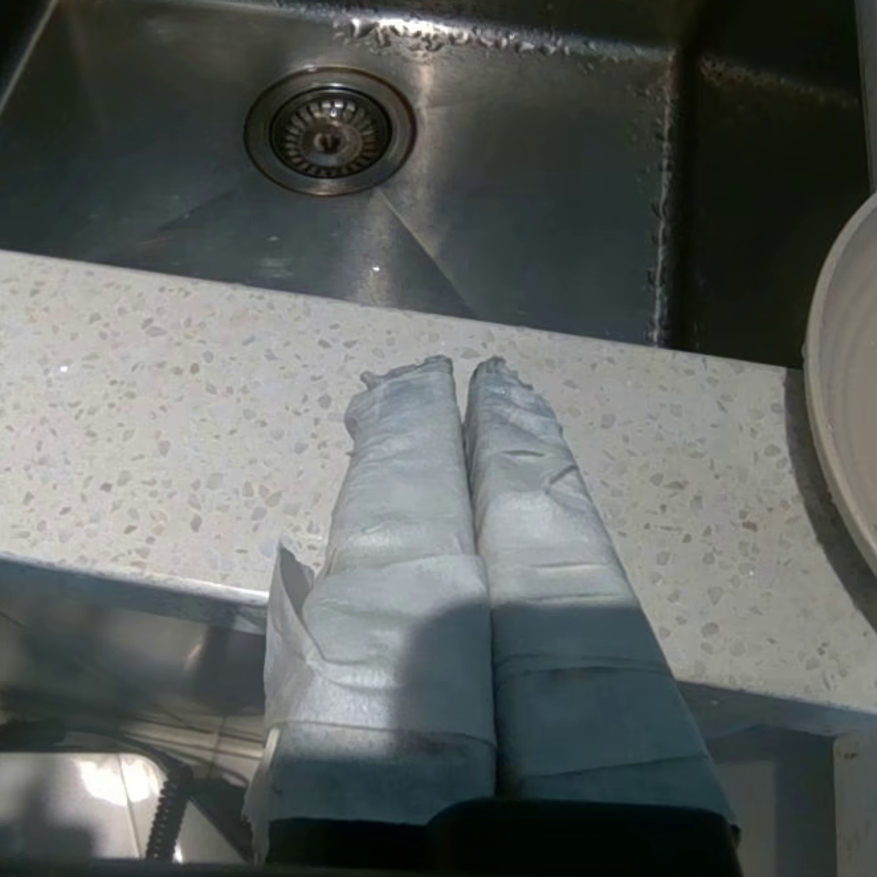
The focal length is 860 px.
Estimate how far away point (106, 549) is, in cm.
23.9
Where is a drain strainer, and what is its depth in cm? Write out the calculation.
Location: (331, 117)
Opposite edges: (245, 132), (412, 132)
Size in the image = 412 - 245 = 167 px
True size ~ 11.7 cm
Distance = focal length * true size / size in the image = 860 * 11.7 / 167 = 60.3 cm
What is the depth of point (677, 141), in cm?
58.3
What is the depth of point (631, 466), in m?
0.248
